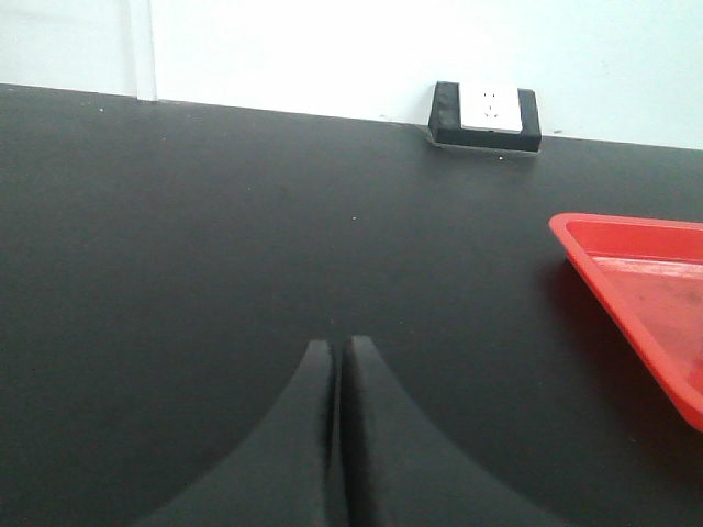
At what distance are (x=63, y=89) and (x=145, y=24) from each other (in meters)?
0.168

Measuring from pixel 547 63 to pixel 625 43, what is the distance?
11.0 cm

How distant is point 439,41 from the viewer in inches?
31.12

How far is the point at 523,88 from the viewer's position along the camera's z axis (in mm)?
821

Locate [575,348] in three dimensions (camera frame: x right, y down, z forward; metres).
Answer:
(0.165, 0.077, 0.382)

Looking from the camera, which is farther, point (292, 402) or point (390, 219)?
point (390, 219)

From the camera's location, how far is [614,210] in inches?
24.09

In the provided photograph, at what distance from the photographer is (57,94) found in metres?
0.802

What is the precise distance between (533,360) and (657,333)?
11.2 centimetres

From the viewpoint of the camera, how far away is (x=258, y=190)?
57.5 centimetres

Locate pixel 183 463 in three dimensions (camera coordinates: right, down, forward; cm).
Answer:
(-7.7, 11.3, 27.3)

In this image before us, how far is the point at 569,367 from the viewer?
0.363 meters

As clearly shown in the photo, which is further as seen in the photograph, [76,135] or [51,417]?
[76,135]

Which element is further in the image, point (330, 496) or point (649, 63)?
point (649, 63)

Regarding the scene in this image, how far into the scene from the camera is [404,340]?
14.68 inches

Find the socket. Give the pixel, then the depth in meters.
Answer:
(488, 115), 0.769 meters

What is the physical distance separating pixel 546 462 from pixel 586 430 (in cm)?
3.9

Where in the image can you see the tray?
[615, 276]

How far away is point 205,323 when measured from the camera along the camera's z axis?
371mm
